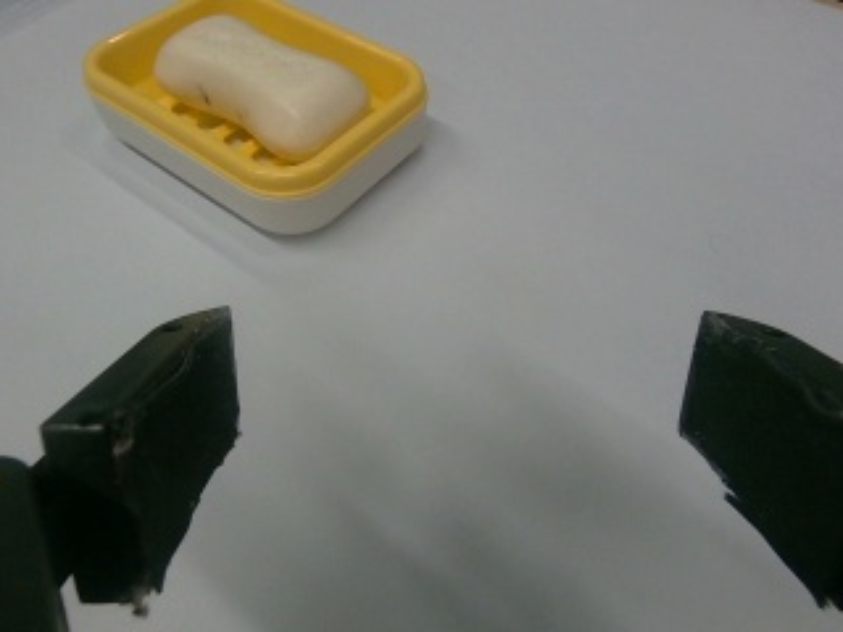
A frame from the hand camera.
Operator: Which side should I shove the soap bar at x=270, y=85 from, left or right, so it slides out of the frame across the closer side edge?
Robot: Right
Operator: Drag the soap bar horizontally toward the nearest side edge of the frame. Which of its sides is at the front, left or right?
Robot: Left
